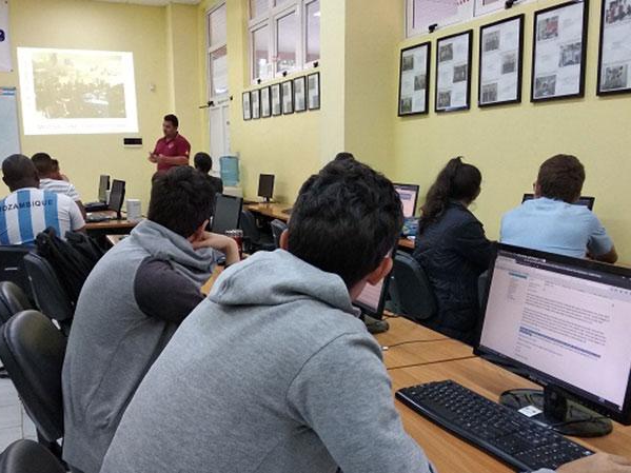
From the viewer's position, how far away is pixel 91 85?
27.2 ft

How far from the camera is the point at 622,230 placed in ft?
10.4

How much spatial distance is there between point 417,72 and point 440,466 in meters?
3.99

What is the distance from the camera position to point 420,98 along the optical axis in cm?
465

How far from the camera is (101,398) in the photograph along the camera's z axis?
5.21 feet

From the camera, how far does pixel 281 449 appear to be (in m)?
0.81

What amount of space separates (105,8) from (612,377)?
8680mm

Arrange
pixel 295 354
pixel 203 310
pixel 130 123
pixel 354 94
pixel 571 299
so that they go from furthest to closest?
pixel 130 123 > pixel 354 94 > pixel 571 299 > pixel 203 310 > pixel 295 354

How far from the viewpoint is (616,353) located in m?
1.16

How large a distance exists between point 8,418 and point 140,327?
1800 millimetres

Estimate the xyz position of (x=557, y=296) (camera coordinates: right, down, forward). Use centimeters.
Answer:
(53, 13, 127)

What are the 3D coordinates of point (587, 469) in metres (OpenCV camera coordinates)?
(0.46, 0.40, 0.98)

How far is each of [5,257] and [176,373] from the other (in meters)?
2.81

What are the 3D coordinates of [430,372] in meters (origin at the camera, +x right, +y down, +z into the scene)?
(0.32, 0.38, 1.61)

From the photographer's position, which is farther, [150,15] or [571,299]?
[150,15]

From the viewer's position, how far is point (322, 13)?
16.5 feet

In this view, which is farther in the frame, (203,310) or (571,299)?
(571,299)

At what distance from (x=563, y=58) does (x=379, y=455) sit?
3.25m

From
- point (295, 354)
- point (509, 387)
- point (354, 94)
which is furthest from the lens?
point (354, 94)

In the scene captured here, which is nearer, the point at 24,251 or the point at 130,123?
the point at 24,251

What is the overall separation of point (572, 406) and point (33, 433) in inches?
96.0

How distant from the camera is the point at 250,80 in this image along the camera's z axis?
7.20 meters

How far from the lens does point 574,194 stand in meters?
2.74
